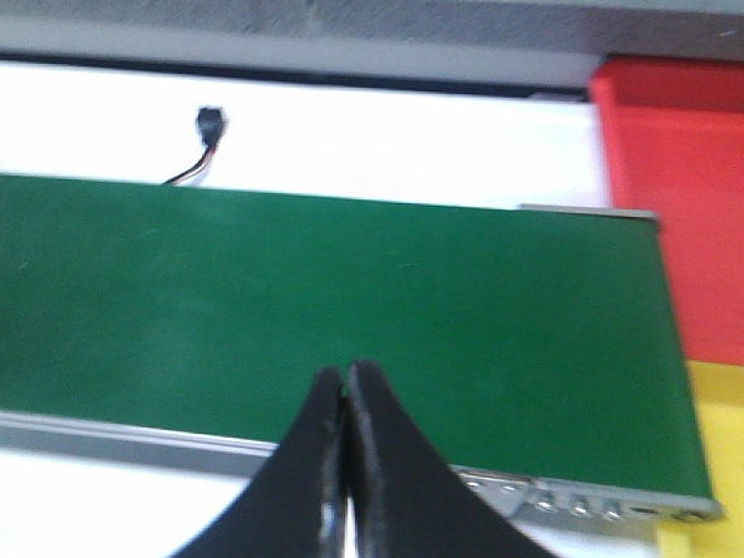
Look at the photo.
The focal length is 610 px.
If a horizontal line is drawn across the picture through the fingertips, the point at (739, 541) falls below it.
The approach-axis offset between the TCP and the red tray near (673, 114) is 36.9 centimeters.
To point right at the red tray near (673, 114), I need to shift 24.8 centimeters right and 0.0 centimeters up.
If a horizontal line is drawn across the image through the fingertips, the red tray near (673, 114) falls above it.
